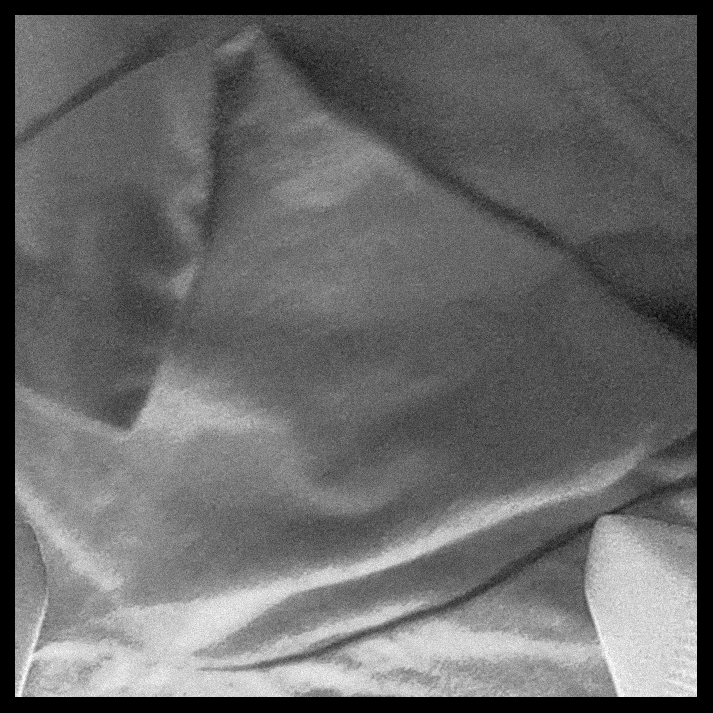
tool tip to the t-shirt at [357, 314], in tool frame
right by 7 mm; up by 18 mm; forward by 37 mm
